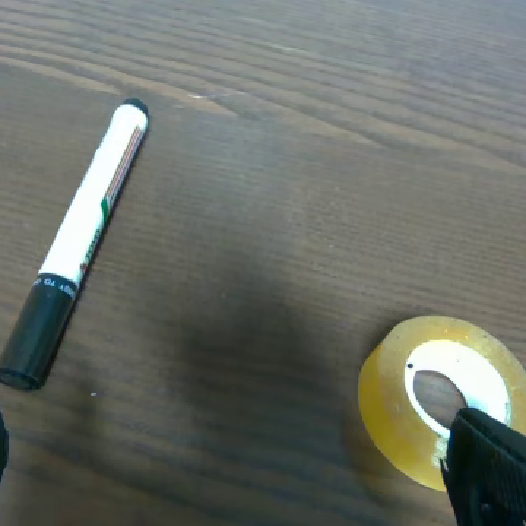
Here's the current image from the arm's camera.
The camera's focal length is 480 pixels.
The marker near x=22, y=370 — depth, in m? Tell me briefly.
The camera sees the marker near x=22, y=370 at a depth of 0.154 m.

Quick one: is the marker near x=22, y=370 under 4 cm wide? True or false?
True.

